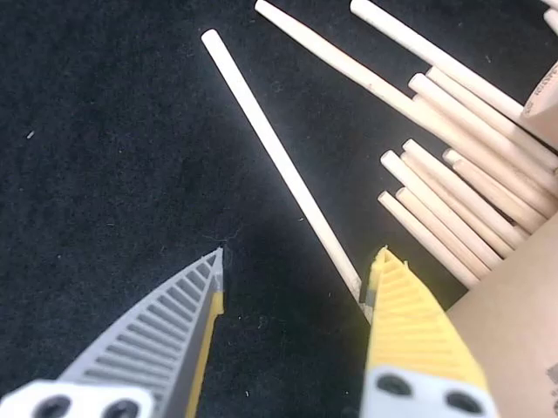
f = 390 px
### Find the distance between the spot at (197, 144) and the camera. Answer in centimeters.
The range from the camera to the spot at (197, 144) is 14.3 cm.

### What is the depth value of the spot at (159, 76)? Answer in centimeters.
The spot at (159, 76) appears at a camera distance of 14.0 cm.

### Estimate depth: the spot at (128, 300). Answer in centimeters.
The camera is separated from the spot at (128, 300) by 14.5 cm.

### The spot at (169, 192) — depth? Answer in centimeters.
The estimated depth of the spot at (169, 192) from the camera is 14.4 cm.

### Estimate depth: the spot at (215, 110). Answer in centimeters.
The spot at (215, 110) sits 14.2 cm from the camera.

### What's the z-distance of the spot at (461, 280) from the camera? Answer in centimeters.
Looking through the camera, the spot at (461, 280) is about 15.0 cm away.

